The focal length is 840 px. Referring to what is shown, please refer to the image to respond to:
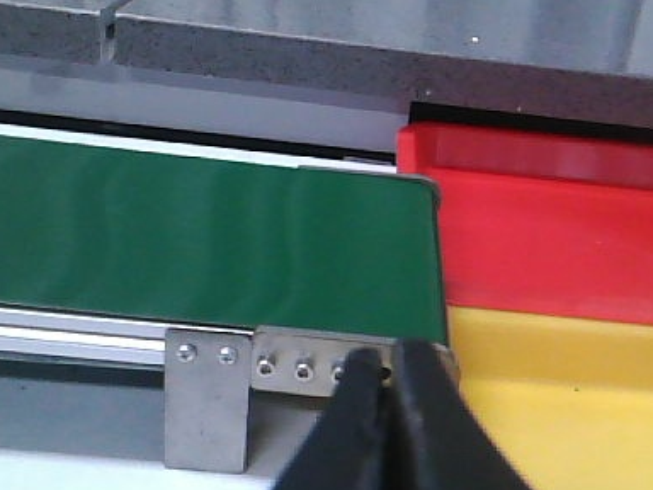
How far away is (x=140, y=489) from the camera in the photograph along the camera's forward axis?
1.145 ft

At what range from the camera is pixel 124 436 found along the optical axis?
373 mm

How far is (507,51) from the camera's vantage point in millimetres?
604

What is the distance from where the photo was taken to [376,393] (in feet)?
0.330

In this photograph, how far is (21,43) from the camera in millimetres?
613

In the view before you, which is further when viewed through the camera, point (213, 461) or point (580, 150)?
point (580, 150)

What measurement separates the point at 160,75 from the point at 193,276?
31.0cm

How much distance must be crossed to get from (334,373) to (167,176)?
162 millimetres

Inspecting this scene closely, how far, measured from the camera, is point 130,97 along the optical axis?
0.639 meters

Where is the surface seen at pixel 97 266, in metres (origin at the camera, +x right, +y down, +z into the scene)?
(-0.094, 0.008, 0.358)

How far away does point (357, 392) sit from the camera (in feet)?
0.332

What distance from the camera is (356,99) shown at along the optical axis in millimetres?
619

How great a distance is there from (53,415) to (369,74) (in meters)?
0.327

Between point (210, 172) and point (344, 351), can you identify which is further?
point (210, 172)

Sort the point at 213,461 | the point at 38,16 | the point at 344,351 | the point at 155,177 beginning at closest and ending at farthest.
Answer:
the point at 344,351 < the point at 213,461 < the point at 155,177 < the point at 38,16

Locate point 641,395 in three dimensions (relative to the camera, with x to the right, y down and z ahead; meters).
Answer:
(0.157, 0.075, 0.415)

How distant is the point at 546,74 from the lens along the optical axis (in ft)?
1.907

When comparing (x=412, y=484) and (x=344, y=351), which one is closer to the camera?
(x=412, y=484)

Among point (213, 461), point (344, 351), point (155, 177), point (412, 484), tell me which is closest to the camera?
point (412, 484)

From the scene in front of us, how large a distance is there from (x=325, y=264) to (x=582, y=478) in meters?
0.144

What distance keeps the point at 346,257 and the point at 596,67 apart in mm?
310

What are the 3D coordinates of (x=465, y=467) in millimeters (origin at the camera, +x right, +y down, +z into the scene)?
(14, 22, 84)

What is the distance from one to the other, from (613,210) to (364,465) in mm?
552
